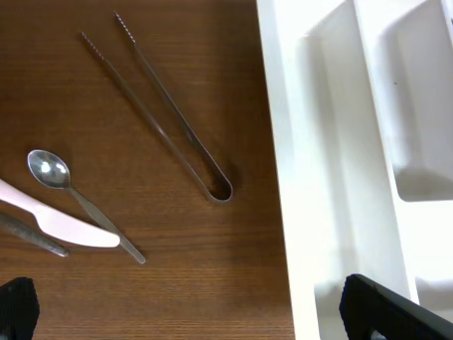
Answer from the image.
Compared with the jaws, is the pink knife at (32,204) on the left or the right?
left
Robot, how far forward along the tool axis is the pink knife at (32,204) from your fingertips (centimeters)?
18.0 cm
